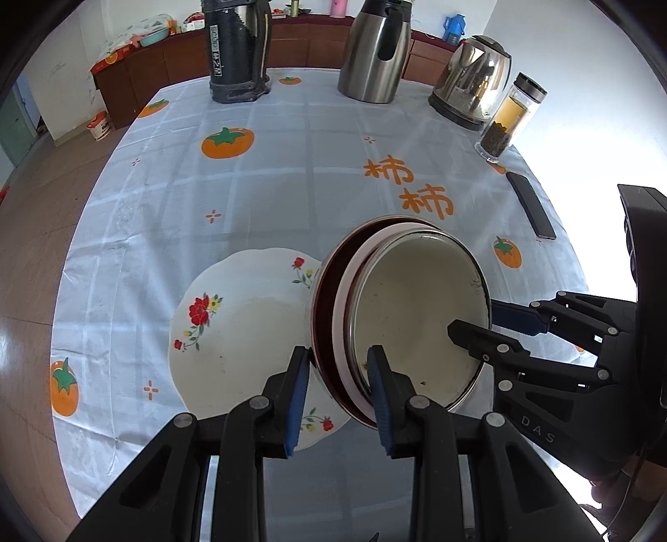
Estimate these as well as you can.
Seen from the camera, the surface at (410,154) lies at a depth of 38 centimetres.
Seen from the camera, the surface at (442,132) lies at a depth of 43 centimetres.
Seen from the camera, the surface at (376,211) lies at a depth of 32 centimetres.
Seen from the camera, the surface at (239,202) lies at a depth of 30 centimetres.
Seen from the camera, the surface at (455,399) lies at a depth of 14 centimetres.
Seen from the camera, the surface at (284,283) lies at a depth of 23 centimetres.
